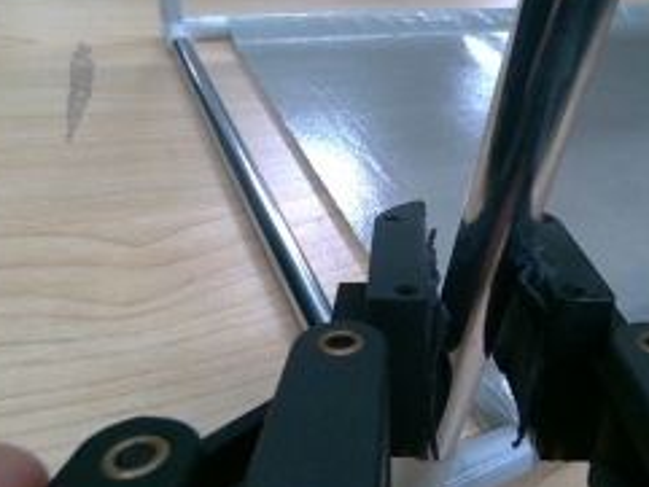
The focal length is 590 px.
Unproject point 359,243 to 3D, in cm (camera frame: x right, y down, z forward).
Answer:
(1.2, 0.0, 19.6)

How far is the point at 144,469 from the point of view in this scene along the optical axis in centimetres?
6.2

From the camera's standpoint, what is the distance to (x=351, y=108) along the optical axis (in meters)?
0.267

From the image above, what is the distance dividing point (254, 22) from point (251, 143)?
0.119 meters

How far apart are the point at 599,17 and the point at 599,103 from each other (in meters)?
0.257

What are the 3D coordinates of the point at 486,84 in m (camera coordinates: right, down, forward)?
(0.084, -0.083, 0.296)

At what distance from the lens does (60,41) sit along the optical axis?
30.2 cm

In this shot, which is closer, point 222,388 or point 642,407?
point 642,407

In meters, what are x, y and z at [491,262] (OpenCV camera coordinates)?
(0.025, 0.003, 0.083)

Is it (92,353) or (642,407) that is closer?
(642,407)

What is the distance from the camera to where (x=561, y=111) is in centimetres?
7.0

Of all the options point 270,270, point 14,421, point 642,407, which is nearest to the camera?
point 642,407

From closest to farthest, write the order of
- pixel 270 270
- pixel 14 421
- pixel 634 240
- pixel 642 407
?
1. pixel 642 407
2. pixel 14 421
3. pixel 270 270
4. pixel 634 240

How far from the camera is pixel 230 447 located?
0.071m

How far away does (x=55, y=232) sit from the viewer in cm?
19.4

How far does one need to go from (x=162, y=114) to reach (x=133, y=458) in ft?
0.684

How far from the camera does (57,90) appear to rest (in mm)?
264

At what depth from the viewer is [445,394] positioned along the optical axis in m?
0.095

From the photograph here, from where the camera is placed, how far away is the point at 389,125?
25.7cm

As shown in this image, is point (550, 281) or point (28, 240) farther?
point (28, 240)

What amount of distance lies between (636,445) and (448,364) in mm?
36

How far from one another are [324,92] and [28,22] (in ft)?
0.519

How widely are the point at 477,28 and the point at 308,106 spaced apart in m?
0.156
